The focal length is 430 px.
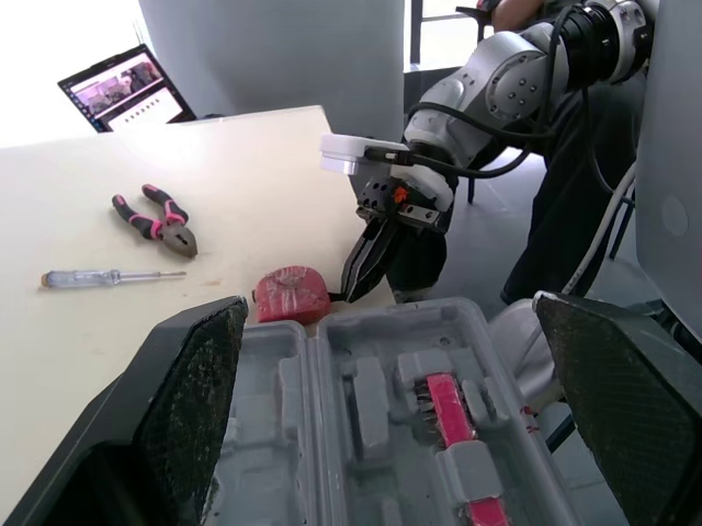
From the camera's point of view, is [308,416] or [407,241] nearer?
[308,416]

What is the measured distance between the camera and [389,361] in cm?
29.5

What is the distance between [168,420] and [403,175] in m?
0.287

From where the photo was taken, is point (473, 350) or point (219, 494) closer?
point (219, 494)

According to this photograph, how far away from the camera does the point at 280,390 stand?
0.928ft

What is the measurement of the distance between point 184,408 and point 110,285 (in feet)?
1.222

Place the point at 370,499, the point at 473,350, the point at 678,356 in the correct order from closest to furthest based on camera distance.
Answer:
the point at 678,356 → the point at 370,499 → the point at 473,350

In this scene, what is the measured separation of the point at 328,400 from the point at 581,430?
195 mm

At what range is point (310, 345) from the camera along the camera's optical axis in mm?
296

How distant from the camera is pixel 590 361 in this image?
8.2 cm

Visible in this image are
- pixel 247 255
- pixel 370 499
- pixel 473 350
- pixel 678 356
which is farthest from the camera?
pixel 247 255

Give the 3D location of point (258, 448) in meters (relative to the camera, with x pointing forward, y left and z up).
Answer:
(0.255, 0.056, -0.108)

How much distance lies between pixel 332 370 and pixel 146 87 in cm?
88.4

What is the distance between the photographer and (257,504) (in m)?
0.231

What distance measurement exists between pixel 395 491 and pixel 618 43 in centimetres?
34.6

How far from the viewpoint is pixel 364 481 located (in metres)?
0.238

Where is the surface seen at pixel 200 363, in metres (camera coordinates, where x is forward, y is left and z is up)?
(0.074, 0.026, -0.017)

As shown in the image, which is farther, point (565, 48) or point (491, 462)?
point (565, 48)

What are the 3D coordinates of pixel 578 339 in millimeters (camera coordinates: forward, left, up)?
(87, -45, -15)

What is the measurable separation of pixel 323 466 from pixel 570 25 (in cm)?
34.4

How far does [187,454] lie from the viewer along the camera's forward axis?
0.067 m

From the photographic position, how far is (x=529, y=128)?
33.8 cm

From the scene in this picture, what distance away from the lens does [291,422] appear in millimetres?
260
